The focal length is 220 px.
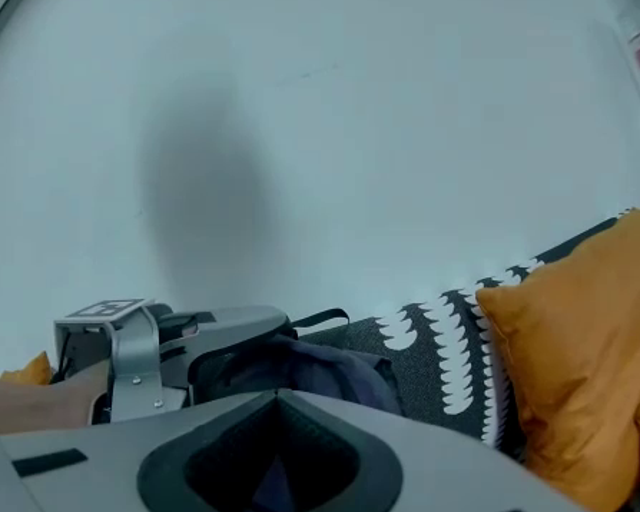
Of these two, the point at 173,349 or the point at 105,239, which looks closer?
the point at 173,349

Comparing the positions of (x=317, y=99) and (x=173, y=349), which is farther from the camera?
(x=317, y=99)

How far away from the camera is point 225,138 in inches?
11.26

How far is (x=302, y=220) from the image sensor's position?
309mm

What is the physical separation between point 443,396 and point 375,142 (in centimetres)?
36.0

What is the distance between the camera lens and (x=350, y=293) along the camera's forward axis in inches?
12.91

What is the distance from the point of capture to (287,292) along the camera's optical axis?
323mm

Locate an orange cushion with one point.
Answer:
(590, 352)

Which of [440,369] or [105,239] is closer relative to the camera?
[440,369]

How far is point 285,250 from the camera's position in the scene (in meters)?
0.31

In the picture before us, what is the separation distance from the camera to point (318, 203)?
0.31 m

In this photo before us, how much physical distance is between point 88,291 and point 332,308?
0.52 meters

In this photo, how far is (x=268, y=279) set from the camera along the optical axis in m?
0.32

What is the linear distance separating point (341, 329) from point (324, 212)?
172 mm

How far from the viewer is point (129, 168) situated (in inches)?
10.94

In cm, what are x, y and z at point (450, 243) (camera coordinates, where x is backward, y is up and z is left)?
(-32.3, 2.2, -20.1)

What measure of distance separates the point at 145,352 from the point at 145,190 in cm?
32.4

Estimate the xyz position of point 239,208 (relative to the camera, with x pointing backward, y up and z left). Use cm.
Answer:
(-30.2, 7.3, 11.5)
